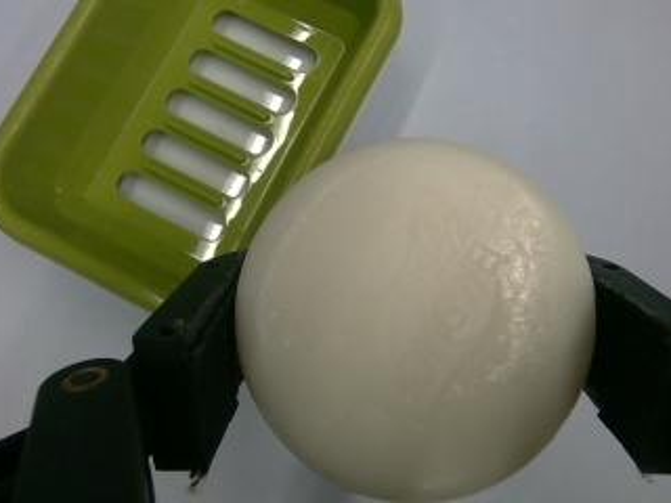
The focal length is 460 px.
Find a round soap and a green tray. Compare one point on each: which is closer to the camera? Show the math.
Round soap: pixel (416, 307), depth ≈ 7.4 cm
Green tray: pixel (193, 97), depth ≈ 17.1 cm
Comparison: 7.4 < 17.1
Answer: round soap
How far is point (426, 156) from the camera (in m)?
0.081
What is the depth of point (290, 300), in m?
0.076
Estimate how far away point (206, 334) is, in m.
0.071
